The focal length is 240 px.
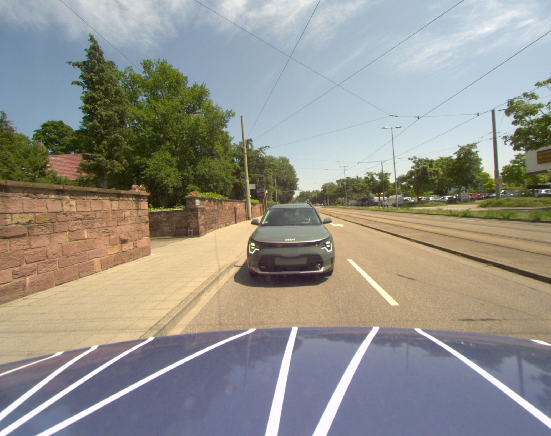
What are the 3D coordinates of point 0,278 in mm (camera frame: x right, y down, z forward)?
(-4265, 919, 4180)

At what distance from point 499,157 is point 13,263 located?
3487 cm

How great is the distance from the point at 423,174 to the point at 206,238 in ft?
130

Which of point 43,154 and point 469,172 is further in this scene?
point 469,172

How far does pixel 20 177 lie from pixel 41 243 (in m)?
20.9

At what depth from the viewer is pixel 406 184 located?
4166cm

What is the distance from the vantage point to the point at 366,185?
62.2m

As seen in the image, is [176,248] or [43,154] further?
[43,154]

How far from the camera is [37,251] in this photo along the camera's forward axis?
4741 millimetres

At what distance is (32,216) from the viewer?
4.66 meters

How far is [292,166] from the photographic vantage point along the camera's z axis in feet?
251

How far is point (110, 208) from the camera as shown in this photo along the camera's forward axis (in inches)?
255

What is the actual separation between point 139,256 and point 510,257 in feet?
33.5

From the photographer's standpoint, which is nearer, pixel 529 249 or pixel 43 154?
pixel 529 249

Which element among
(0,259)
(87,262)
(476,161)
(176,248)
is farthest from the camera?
(476,161)

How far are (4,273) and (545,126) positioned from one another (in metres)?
27.1

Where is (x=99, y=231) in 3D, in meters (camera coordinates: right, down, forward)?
(-4.13, 0.31, 6.09)

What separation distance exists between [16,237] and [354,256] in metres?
7.44

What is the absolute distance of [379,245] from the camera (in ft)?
29.7

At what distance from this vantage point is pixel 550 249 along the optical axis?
6178 millimetres

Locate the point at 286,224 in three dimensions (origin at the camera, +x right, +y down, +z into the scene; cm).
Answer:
(41, 21, 778)

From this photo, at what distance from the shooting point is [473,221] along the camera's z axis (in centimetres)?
1342

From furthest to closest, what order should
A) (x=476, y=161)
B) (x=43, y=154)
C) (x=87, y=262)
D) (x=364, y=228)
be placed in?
(x=476, y=161)
(x=43, y=154)
(x=364, y=228)
(x=87, y=262)
